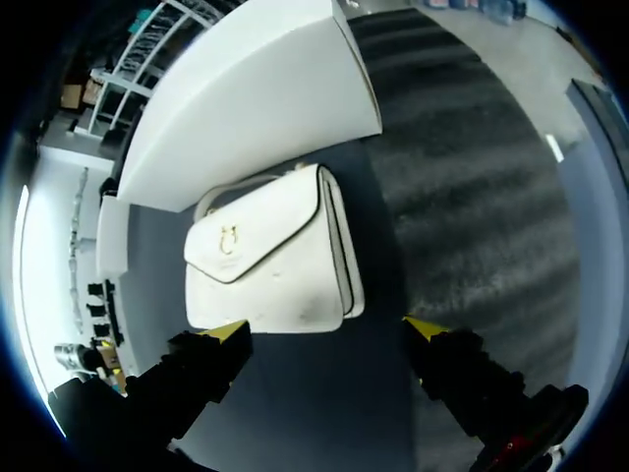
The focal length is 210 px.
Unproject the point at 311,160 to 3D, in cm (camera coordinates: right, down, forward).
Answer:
(-1.6, -9.4, 22.3)

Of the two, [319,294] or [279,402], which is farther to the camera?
[279,402]

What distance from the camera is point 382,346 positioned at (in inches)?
6.89

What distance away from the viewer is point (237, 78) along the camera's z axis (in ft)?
0.339

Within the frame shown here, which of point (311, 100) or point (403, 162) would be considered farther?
point (403, 162)

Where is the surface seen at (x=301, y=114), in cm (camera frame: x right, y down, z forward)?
(-2.1, -11.6, 16.0)

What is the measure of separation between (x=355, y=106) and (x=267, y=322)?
7.77 inches

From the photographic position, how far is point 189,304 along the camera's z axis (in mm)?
200

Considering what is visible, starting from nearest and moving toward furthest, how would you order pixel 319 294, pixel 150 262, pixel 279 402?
1. pixel 319 294
2. pixel 279 402
3. pixel 150 262

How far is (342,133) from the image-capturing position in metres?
0.193

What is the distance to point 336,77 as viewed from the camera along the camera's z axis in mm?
118

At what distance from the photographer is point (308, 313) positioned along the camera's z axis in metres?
0.140

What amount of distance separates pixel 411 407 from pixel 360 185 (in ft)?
0.783

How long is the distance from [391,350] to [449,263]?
0.096 meters

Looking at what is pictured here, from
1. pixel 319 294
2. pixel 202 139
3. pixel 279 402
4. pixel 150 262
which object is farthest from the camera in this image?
pixel 150 262

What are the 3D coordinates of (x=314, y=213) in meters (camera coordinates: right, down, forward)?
(-0.008, -0.021, 0.144)

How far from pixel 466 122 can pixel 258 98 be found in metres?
0.201

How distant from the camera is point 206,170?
220 mm

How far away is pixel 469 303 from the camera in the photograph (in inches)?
5.78

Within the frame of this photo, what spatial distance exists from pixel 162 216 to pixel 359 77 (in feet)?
1.618

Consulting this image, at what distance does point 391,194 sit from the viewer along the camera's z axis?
0.184 meters

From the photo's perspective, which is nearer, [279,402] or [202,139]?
[202,139]

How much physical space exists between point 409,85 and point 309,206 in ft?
0.650
